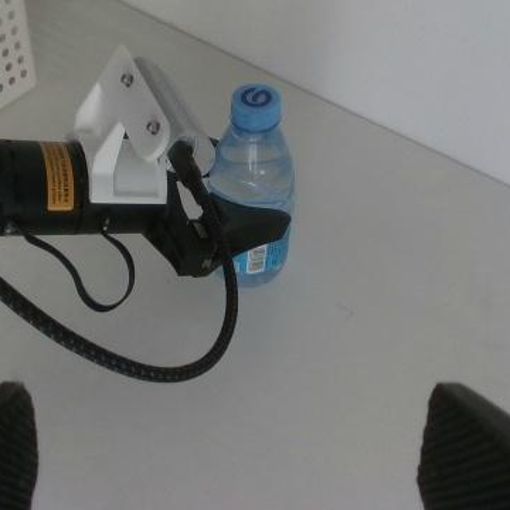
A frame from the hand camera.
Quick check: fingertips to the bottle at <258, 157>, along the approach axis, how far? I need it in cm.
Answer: 31.8 cm
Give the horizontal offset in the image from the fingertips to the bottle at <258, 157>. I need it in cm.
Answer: 3.2 cm right
